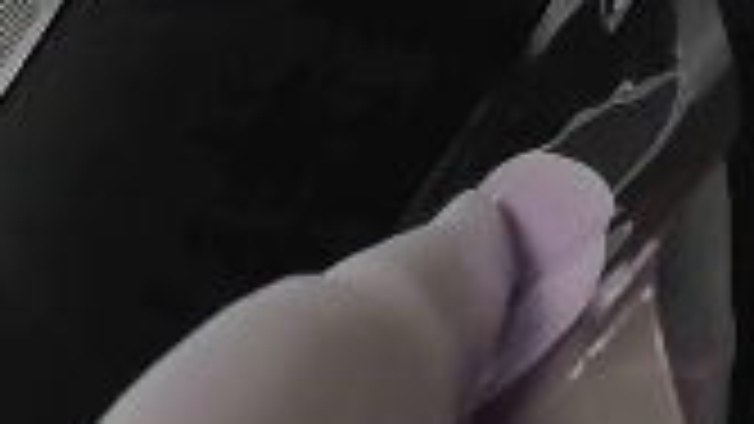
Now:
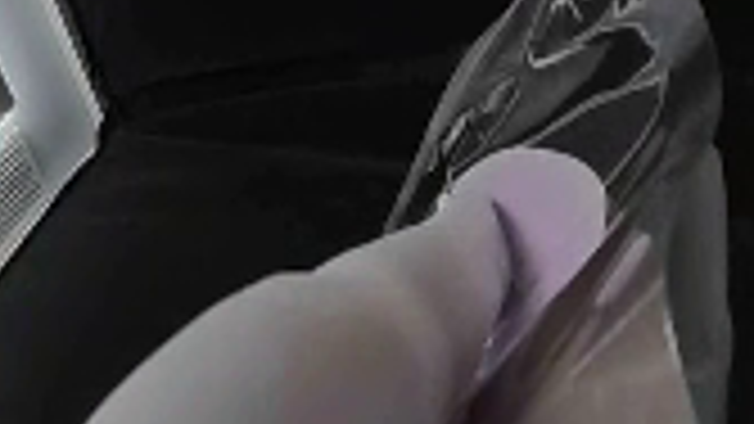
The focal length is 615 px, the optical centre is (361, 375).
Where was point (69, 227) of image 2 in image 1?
[71, 40]
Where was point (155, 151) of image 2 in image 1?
out of view
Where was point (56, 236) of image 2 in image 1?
[58, 52]
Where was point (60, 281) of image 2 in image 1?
[64, 94]
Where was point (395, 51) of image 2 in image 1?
out of view
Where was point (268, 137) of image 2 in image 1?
out of view
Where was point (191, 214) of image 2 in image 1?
[195, 8]
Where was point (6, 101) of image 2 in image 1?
out of view
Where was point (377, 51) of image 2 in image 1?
out of view
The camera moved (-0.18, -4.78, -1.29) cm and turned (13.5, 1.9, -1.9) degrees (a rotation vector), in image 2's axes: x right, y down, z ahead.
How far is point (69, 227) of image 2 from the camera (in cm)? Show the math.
Same point in image 1: (71, 40)
Lens distortion: too large to triangulate
Depth: about 119.2 cm
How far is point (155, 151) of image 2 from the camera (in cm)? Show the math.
Same point in image 1: out of view, so can't triangulate
Depth: about 125.4 cm
